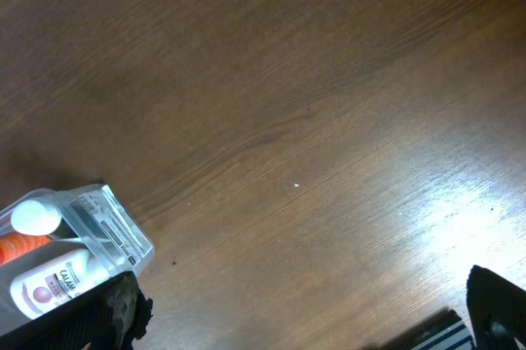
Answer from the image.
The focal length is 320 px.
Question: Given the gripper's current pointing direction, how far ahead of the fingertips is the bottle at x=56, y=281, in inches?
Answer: About 7.9 in along the axis.

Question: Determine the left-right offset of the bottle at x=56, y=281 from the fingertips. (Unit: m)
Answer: Maybe 0.269 m left.

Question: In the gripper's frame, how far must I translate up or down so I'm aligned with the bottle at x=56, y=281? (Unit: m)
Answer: Move the gripper 0.189 m down.

